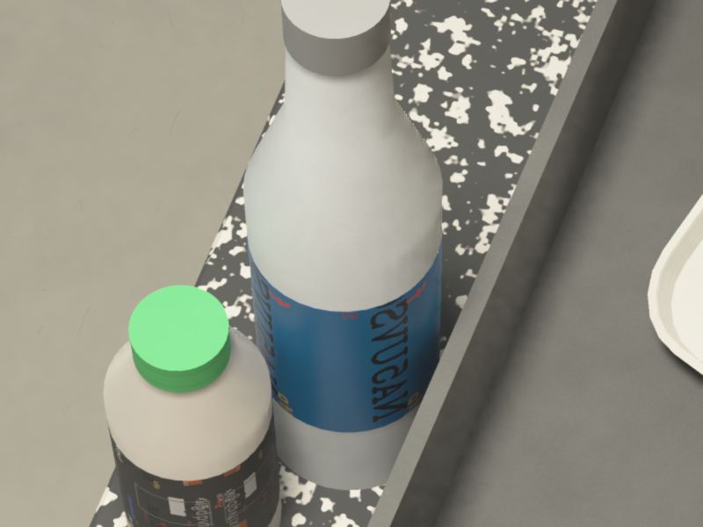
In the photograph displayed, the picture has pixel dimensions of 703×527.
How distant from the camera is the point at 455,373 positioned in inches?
34.23

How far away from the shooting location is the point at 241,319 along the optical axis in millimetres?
970

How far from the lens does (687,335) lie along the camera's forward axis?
3.125ft

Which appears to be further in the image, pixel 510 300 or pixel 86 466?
pixel 86 466

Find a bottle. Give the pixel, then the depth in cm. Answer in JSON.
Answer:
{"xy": [192, 418], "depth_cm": 83.8}

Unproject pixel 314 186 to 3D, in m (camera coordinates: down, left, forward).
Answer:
(-0.022, 0.011, 0.799)

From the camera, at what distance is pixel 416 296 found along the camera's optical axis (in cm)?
84.7

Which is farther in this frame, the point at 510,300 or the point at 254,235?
the point at 510,300

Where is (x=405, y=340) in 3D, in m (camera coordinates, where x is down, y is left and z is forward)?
(0.024, -0.017, 0.862)

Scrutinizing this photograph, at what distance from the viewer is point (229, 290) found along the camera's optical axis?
976mm

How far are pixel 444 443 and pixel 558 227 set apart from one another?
0.12m

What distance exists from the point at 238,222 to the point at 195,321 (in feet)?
0.54

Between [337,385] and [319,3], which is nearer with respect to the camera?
[319,3]

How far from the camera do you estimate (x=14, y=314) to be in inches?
80.28

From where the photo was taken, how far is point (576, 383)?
0.95m

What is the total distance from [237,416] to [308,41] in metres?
0.14

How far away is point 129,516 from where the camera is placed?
904mm

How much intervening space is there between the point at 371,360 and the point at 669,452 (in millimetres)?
129
